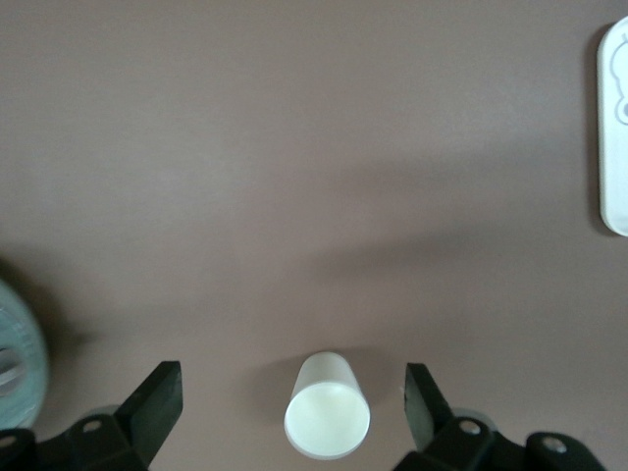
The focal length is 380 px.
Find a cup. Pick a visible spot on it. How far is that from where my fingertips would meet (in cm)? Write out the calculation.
Where the fingertips would meet: at (293, 383), depth ≈ 16.4 cm
Cup: at (328, 412), depth ≈ 34.5 cm
Ahead = object depth - fingertip depth = 34.5 - 16.4 = 18.1 cm
Right of the fingertips ≈ 2.0 cm
Down from the fingertips ≈ 9.5 cm
Distance = √(ahead² + right² + down²) = √(18.1² + 2.0² + 9.5²) = 20.5 cm
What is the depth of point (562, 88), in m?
0.388
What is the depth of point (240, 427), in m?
0.438
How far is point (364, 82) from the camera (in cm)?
38.0
